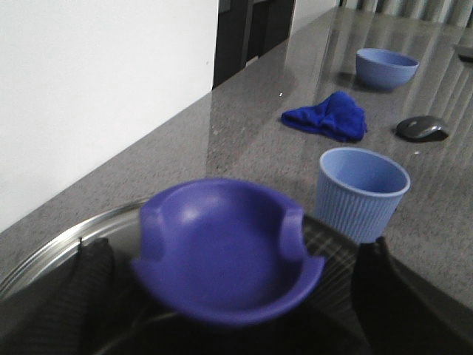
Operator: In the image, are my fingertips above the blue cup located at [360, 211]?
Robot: No
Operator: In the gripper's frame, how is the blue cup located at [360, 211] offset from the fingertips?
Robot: Right: 11.1 cm, down: 8.1 cm, forward: 18.7 cm
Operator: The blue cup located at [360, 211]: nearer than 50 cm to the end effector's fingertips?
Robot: Yes
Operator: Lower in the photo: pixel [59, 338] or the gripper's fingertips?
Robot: Pixel [59, 338]
